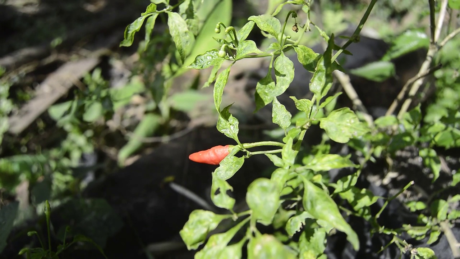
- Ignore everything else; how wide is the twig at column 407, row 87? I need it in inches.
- 0.2in.
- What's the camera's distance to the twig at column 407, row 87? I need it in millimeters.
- 413mm.
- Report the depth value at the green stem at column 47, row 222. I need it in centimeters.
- 32.7cm.
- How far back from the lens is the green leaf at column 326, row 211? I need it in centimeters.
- 24.6cm.
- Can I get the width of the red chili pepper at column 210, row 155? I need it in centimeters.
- 1.1cm.
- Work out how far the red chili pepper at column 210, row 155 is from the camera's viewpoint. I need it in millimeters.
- 314mm.
